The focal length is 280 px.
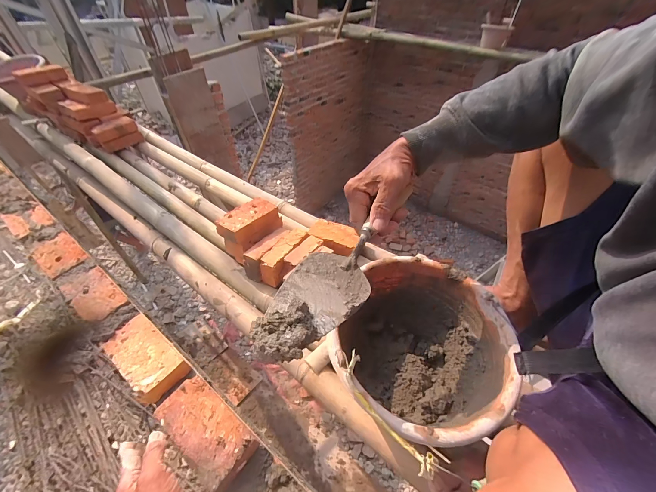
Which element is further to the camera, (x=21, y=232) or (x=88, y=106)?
(x=88, y=106)

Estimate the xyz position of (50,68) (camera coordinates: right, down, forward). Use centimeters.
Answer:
(-107.5, -68.7, 107.4)

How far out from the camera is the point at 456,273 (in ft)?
1.54

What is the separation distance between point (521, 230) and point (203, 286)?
2.344 ft

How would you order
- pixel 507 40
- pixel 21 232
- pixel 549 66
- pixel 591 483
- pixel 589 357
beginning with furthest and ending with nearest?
pixel 507 40 → pixel 21 232 → pixel 549 66 → pixel 589 357 → pixel 591 483

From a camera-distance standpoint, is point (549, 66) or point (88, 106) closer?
point (549, 66)

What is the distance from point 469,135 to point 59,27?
260.5cm

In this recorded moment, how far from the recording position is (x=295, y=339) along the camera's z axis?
0.850ft

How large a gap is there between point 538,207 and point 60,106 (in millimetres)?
1553

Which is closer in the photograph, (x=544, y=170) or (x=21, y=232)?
(x=544, y=170)

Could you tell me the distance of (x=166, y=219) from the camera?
837 mm

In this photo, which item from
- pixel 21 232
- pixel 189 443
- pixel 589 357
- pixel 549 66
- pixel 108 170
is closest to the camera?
pixel 589 357

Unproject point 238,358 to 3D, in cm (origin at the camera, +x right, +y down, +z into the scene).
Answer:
(-79.4, 99.7, 246.7)

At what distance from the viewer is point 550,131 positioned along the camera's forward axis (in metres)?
0.34

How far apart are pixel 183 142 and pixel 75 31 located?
0.81 m

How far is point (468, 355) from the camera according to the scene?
46.6 centimetres

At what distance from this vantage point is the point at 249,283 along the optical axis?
685 millimetres

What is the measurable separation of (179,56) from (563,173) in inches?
76.91

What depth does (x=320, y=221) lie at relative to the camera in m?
0.80

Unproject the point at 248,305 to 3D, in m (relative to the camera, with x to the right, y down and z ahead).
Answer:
(-0.193, 0.144, 0.674)

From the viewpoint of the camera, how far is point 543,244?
0.43 m

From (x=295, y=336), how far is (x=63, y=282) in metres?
0.61

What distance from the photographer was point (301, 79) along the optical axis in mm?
2450
